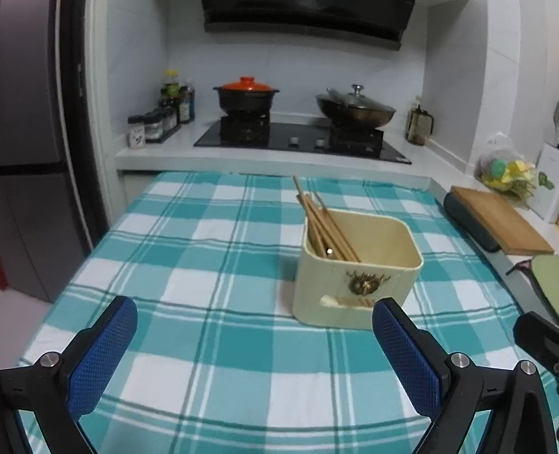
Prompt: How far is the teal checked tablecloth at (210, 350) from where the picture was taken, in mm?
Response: Approx. 334 mm

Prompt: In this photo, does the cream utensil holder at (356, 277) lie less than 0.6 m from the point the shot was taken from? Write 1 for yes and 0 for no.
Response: 1

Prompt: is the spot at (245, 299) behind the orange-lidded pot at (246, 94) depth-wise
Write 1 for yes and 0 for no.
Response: 0

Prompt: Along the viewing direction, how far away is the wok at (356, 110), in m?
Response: Approx. 0.886 m

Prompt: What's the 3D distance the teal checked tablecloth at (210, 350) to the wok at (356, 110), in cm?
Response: Approx. 86.1 cm

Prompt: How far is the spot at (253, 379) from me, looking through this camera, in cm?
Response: Approx. 30.7 cm

